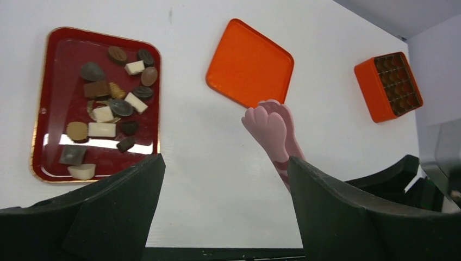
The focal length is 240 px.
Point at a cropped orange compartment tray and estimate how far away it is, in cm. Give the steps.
Position in the image: (250, 70)
Edges: (216, 49), (287, 88)
Size in the image = √((287 - 216)² + (88 - 49)²) = 81 px
Actual size ≈ 18.7 cm
Depth = focal length × actual size / size in the image = 240 × 18.7 / 81 = 55.4 cm
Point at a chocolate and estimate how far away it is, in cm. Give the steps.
Position in the image: (92, 73)
Edges: (92, 62), (92, 81)
Size in the image = 81 - 62 = 19 px
Actual size ≈ 3.0 cm
Depth = focal length × actual size / size in the image = 240 × 3.0 / 19 = 37.9 cm
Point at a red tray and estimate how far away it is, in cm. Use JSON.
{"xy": [77, 46], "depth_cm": 37.8}
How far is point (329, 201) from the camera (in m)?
0.084
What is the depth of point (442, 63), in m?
0.781
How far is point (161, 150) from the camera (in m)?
0.409
